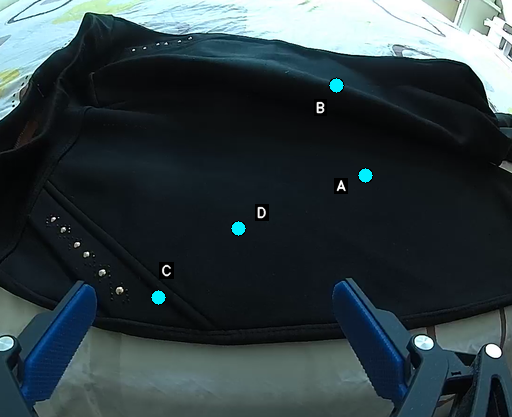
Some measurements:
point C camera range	14.4cm
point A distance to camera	21.8cm
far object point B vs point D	Point B
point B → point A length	9.7cm
